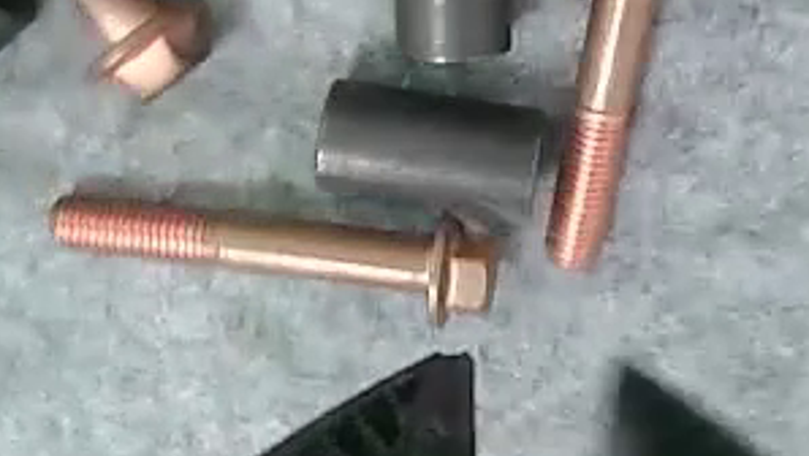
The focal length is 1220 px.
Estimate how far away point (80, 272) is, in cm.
21.3
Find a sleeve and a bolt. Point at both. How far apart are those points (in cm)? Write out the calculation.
Sleeve: at (430, 147), depth ≈ 18.8 cm
Bolt: at (275, 245), depth ≈ 20.4 cm
Difference across the image ≈ 3.2 cm
Depth difference = 20.4 - 18.8 = 1.6 cm
Distance = sqrt(difference across the image^2 + depth difference^2) = sqrt(3.2^2 + 1.6^2) = 3.6 cm
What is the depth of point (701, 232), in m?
0.209
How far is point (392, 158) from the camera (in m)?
0.189
